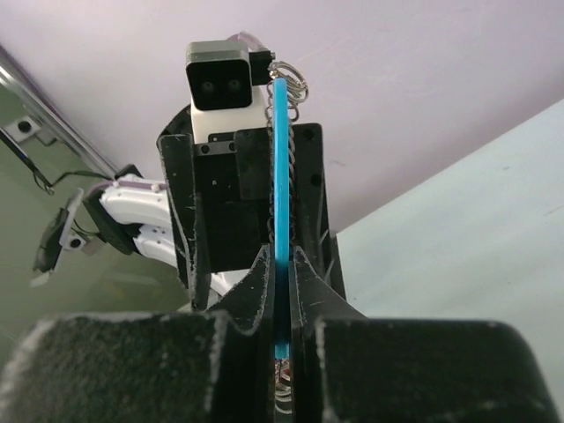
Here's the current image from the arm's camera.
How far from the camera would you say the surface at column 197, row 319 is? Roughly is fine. 3cm
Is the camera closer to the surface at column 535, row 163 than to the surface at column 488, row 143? yes
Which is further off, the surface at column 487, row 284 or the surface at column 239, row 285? the surface at column 487, row 284
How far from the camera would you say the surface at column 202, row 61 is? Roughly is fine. 22cm
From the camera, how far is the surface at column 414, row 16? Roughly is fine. 60cm
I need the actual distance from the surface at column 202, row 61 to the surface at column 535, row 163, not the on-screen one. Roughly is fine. 54cm
